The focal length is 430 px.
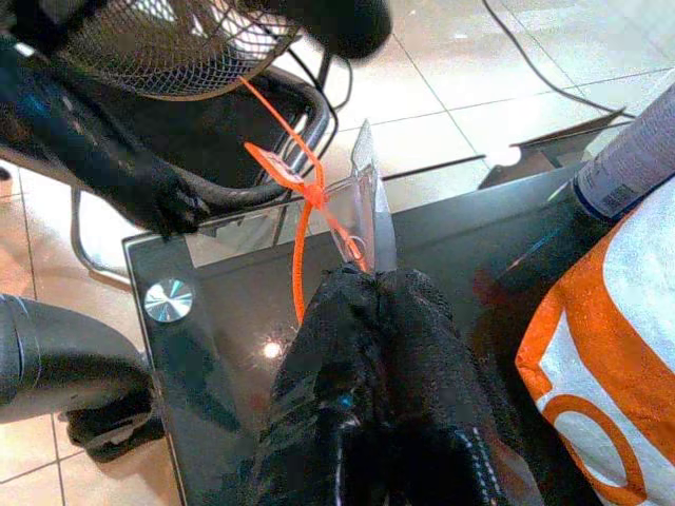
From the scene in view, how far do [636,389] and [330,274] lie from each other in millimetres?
187

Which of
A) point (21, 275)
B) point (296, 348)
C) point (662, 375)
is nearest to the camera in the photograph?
point (296, 348)

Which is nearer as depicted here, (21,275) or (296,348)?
(296,348)

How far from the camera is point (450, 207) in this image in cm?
35.4

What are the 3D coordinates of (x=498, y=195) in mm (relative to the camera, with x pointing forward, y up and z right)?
(368, 46, 140)

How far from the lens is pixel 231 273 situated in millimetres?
295

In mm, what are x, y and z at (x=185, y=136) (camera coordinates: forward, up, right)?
(518, 137, -185)

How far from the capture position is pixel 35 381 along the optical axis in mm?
304

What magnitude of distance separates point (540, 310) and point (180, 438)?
8.83 inches

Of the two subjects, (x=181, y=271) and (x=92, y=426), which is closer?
(x=181, y=271)

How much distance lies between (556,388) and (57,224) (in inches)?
43.39

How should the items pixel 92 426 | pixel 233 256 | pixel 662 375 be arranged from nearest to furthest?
pixel 662 375, pixel 233 256, pixel 92 426

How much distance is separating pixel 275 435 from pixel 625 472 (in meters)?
0.228

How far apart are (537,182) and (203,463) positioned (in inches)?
13.49

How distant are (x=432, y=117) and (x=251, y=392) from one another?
38.45 inches

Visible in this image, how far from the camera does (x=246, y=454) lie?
23.9 centimetres

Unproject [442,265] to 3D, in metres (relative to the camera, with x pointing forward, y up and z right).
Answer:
(0.322, -0.013, 0.080)

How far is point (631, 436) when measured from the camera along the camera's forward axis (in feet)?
0.661

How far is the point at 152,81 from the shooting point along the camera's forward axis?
1.364 feet

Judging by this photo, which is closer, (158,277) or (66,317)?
(158,277)

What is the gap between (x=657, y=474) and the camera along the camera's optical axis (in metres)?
0.193

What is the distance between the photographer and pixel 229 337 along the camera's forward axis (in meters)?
0.272

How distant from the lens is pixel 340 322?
70mm
